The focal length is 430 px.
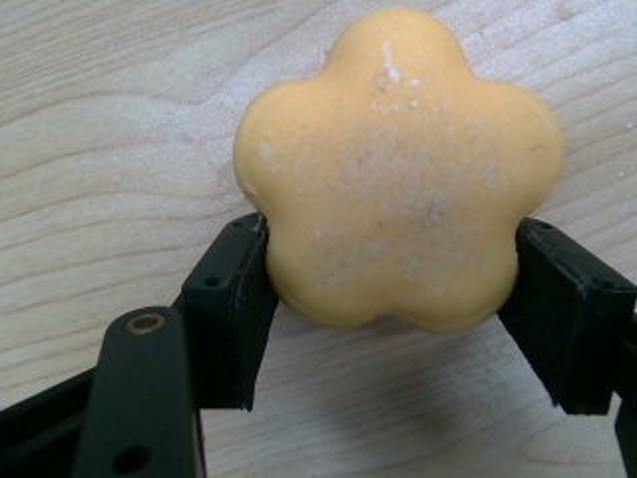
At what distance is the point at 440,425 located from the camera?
0.117 meters

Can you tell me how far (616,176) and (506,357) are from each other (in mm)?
53

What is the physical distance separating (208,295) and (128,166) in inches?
2.68

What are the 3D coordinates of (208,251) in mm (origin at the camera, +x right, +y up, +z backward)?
(-20, -2, -79)

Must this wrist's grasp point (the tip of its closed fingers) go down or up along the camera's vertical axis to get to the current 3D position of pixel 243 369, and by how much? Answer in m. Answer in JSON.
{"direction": "down", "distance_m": 0.020}

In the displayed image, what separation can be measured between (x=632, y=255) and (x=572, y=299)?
2.11 inches

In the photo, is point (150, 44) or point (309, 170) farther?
point (150, 44)

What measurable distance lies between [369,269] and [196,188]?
0.198 ft

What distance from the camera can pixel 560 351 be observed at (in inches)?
2.76

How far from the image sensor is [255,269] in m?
0.079

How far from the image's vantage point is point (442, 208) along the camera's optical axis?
7.6cm

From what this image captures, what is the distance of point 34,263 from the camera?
12.8 centimetres

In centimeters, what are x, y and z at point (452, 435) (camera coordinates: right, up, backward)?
(3.7, -5.4, -11.7)

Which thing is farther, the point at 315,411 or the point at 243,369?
the point at 315,411

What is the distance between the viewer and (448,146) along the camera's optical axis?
0.074 m

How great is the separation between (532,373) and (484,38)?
86 mm

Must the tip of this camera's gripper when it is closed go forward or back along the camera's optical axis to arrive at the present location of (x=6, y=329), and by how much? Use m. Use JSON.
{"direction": "forward", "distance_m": 0.021}

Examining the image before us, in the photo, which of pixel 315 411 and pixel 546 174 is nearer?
pixel 546 174

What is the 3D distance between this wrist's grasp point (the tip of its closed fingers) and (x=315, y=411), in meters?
0.051

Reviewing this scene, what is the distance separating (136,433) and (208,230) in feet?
0.244

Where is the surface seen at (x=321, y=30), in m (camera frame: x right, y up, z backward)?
(0.001, 0.052, -0.107)

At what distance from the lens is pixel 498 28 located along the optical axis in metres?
0.101

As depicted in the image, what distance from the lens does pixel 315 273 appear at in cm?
8.0

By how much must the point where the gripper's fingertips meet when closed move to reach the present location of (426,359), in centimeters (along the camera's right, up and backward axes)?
(1.3, -3.0, -0.4)

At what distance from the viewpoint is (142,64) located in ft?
0.378
